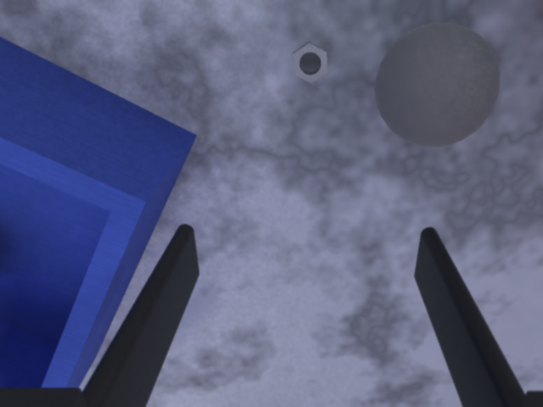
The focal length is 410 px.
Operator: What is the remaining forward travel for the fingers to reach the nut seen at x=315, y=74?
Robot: 64 millimetres.
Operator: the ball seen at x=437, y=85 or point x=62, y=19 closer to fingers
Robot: The ball seen at x=437, y=85.
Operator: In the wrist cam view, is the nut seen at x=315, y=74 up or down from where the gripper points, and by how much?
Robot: 40 millimetres up.
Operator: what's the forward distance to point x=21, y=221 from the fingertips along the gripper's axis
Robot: 64 millimetres.
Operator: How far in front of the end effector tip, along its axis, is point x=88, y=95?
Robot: 55 millimetres.
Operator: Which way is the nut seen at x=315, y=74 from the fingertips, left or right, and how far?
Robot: 3 millimetres right.
